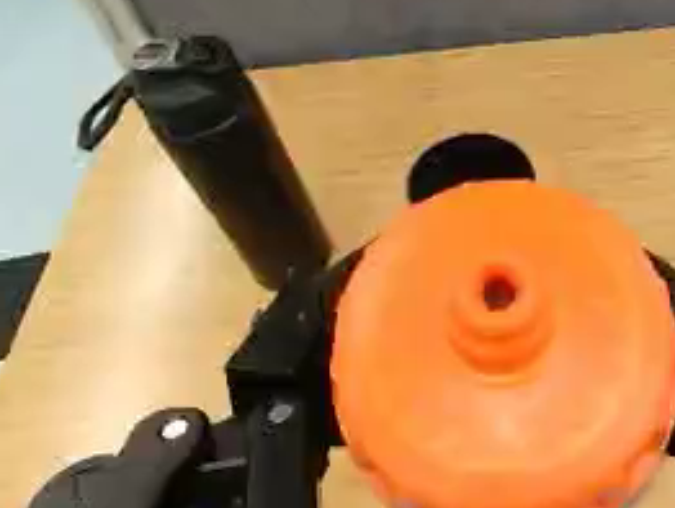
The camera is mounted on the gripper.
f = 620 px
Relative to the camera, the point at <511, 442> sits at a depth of 10.1 cm.
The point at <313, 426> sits 13.3 cm from the camera.
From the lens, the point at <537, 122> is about 64.9 cm away.
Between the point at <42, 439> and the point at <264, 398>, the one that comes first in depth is the point at <264, 398>.
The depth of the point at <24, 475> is 57.4 cm.
